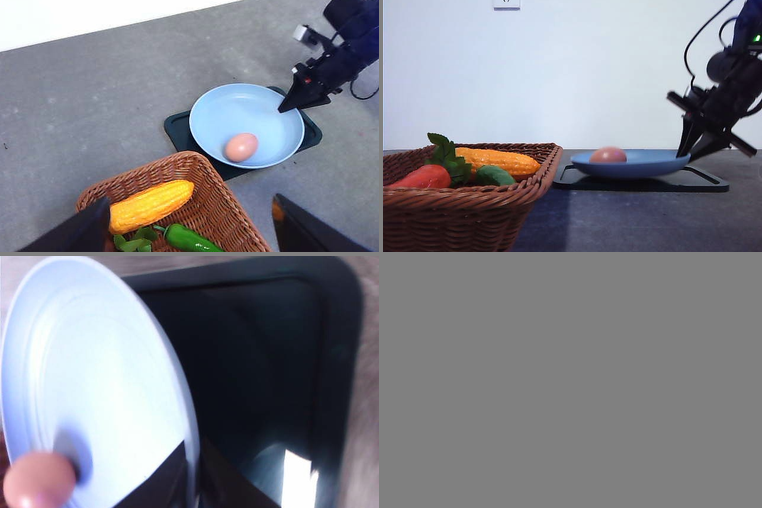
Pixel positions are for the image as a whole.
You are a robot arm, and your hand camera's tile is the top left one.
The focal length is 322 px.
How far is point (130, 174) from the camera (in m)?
0.46
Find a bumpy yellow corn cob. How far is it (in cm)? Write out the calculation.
Position in the image: (150, 204)
Endpoints: (144, 189), (157, 221)
Size in the image = √((157 - 144)² + (221 - 189)²) = 35 px
Actual size ≈ 4.7 cm
Depth = focal length · actual size / size in the image = 322 · 4.7 / 35 = 43.2 cm
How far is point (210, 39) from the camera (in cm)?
82.8
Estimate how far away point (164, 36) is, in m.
0.82
